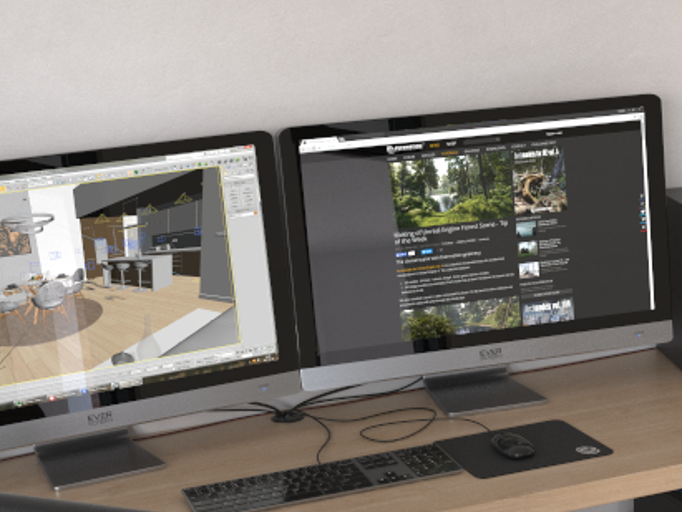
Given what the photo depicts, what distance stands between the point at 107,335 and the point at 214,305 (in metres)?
0.19

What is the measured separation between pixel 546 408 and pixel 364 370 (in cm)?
34

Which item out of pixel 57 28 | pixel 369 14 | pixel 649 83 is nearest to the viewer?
pixel 57 28

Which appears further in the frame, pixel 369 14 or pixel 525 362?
pixel 525 362

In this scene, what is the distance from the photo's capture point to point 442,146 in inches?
102

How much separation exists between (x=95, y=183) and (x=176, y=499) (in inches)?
20.9

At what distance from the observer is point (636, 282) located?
272 cm

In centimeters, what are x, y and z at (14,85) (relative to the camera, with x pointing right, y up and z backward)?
(-54, 28, -246)

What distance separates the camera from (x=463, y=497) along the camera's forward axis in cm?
225

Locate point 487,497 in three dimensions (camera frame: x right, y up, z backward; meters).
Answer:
(0.22, -0.37, -2.24)

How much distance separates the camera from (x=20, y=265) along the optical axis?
7.74 ft

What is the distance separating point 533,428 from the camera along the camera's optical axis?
2.54 meters

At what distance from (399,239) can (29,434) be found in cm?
72

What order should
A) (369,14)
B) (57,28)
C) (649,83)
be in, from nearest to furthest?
(57,28) → (369,14) → (649,83)

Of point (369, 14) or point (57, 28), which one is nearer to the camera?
point (57, 28)

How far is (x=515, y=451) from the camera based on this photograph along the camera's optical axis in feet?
7.81

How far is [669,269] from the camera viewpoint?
2734mm

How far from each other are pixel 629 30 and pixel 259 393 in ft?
3.29

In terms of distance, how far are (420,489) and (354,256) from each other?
477 millimetres

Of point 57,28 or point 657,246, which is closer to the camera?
point 57,28

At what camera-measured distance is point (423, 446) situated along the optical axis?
2.44 meters

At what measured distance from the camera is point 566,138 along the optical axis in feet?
8.73

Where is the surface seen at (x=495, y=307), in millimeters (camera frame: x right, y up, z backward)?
(279, -93, -2654)
